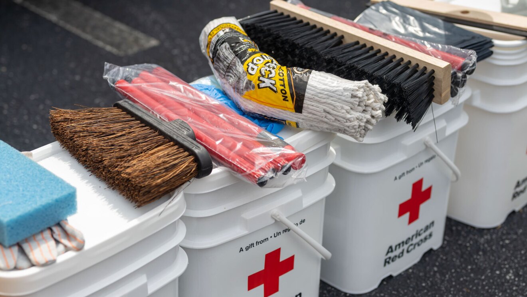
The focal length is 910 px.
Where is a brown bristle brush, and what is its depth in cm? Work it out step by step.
Pixel: (131, 148)
Opposite edges: (49, 123), (209, 173)
Apparent size = √((209 - 49)² + (173 - 123)²) = 168 px
Real size ≈ 24.7 cm
Distance = focal length · real size / apparent size = 910 · 24.7 / 168 = 133.8 cm
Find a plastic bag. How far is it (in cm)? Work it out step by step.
Pixel: (211, 125)
Opposite edges: (107, 63), (303, 180)
Apparent size = √((303 - 107)² + (180 - 63)²) = 228 px
Real size ≈ 35.6 cm
Distance = focal length · real size / apparent size = 910 · 35.6 / 228 = 142.1 cm
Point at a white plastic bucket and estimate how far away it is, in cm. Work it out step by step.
Pixel: (389, 199)
Opposite edges: (340, 289), (468, 88)
Apparent size = √((468 - 340)² + (289 - 88)²) = 238 px
Real size ≈ 44.3 cm
Distance = focal length · real size / apparent size = 910 · 44.3 / 238 = 169.4 cm
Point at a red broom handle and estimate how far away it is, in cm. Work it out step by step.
Pixel: (234, 117)
Opposite edges: (155, 68), (304, 163)
Apparent size = √((304 - 155)² + (163 - 68)²) = 177 px
Real size ≈ 27.9 cm
Distance = focal length · real size / apparent size = 910 · 27.9 / 177 = 143.4 cm
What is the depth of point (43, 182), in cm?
124.6
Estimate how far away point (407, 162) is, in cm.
165.5
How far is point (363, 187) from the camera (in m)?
1.633
